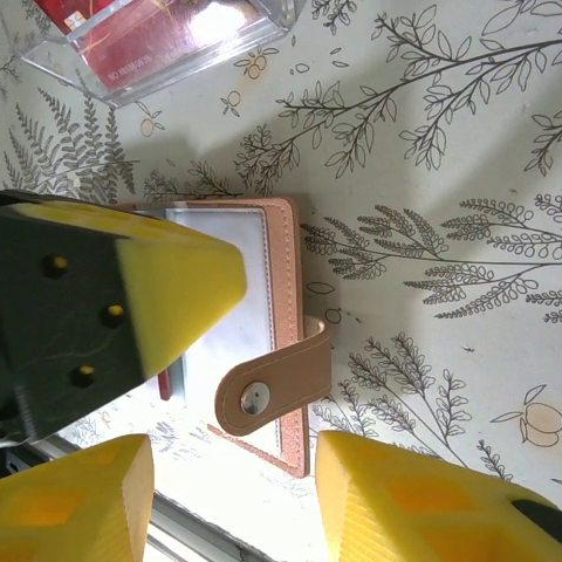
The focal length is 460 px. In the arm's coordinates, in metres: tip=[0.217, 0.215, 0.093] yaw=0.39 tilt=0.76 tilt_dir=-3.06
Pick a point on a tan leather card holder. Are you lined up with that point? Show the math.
Tan leather card holder: at (282, 293)
Going straight down, the gripper lands at: (396, 342)
Error right in the picture ≈ -0.033 m
Error up in the picture ≈ 0.016 m
Picture right, in the arm's axes = (cos(yaw), sin(yaw)) = (cos(0.39), sin(0.39)) = (0.925, 0.380)
Picture up, in the arm's axes = (-sin(yaw), cos(yaw)) = (-0.380, 0.925)
Move = error right · picture right + error up · picture up = -0.033 · (0.925, 0.380) + 0.016 · (-0.380, 0.925) = (-0.037, 0.002) m
New position = tip + move = (0.217, 0.215) + (-0.037, 0.002) = (0.180, 0.217) m
Length of the move = √((-0.037)² + 0.002²) = 0.037 m
Lined up (within 0.02 m)? 0.037 ≥ 0.02, so no
